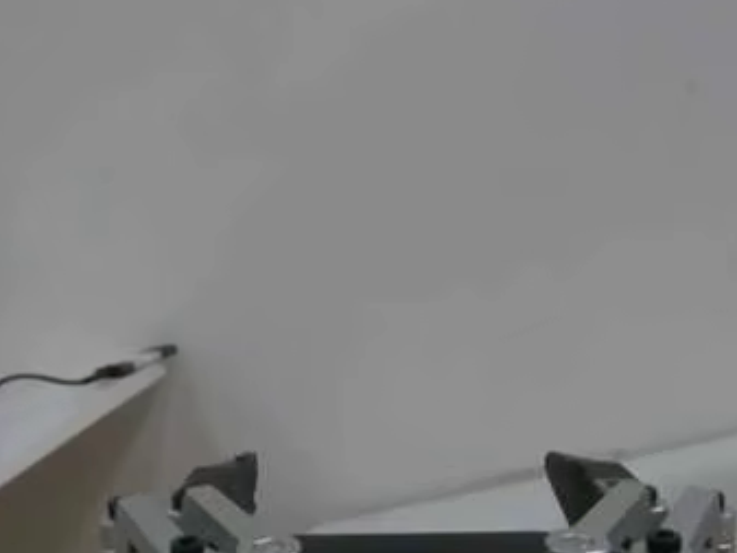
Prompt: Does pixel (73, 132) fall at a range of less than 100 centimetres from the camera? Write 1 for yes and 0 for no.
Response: 1

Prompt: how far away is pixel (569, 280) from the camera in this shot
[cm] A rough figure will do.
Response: about 68 centimetres

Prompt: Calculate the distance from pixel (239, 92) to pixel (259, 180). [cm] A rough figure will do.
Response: about 9 centimetres

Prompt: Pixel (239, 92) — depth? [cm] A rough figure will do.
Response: about 71 centimetres

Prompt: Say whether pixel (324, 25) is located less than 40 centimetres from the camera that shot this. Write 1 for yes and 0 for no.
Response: 0

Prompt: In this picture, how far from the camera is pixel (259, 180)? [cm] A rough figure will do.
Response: about 72 centimetres

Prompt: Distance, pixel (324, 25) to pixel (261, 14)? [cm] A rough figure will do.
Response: about 6 centimetres

